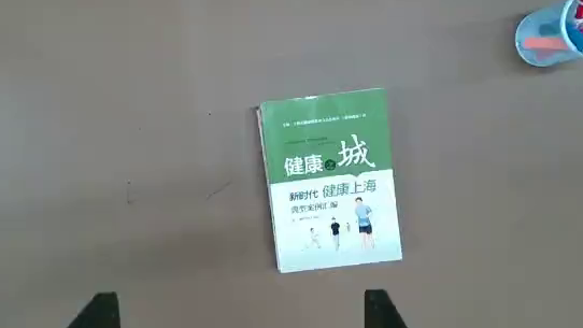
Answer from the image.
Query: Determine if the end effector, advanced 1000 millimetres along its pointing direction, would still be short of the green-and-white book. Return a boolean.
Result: False
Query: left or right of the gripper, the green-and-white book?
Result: Right.
